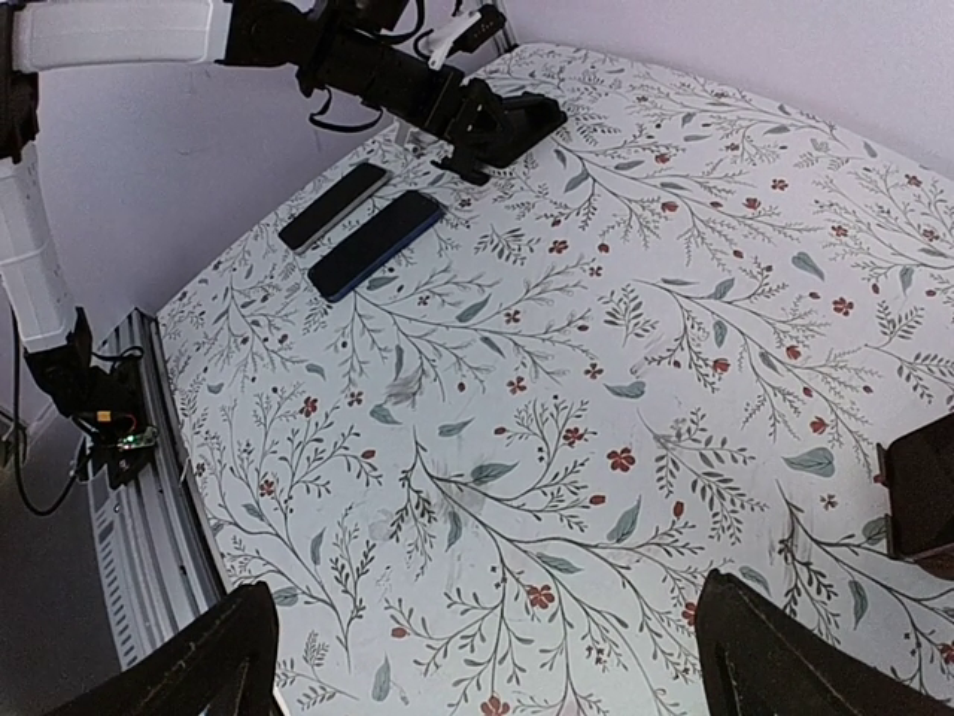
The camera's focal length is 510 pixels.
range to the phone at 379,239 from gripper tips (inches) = 17.6
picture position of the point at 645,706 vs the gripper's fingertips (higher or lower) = lower
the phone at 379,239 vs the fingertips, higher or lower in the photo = higher
